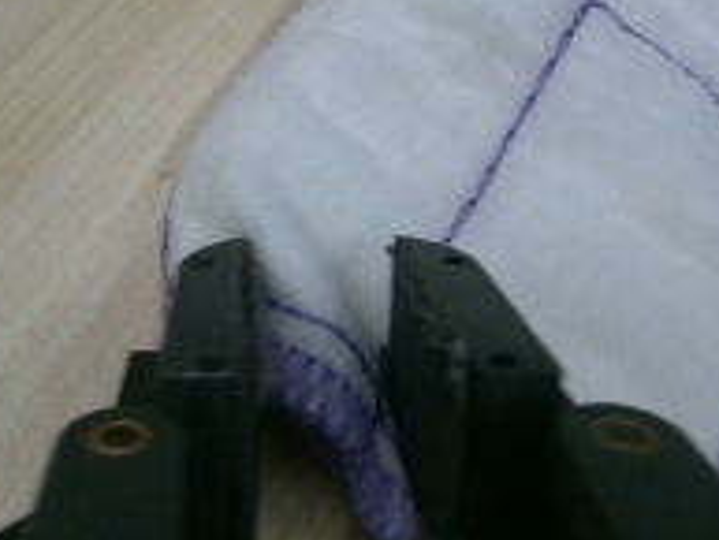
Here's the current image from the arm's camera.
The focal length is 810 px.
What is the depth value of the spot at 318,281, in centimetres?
9.7 cm
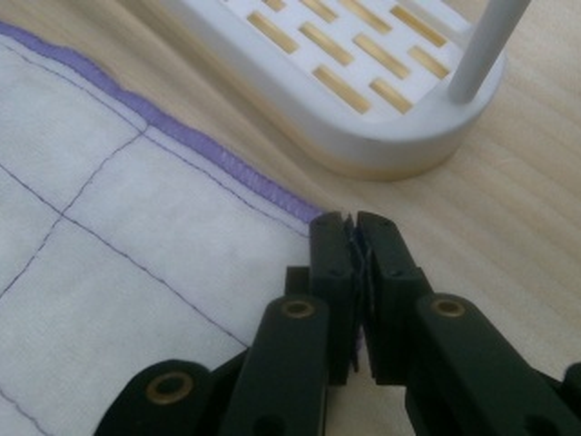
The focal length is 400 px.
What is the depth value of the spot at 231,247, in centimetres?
11.9 cm
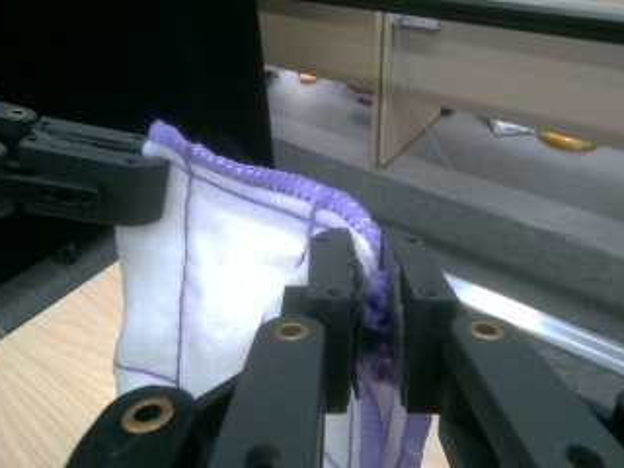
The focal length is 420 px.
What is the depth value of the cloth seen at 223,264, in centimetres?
12.7 cm
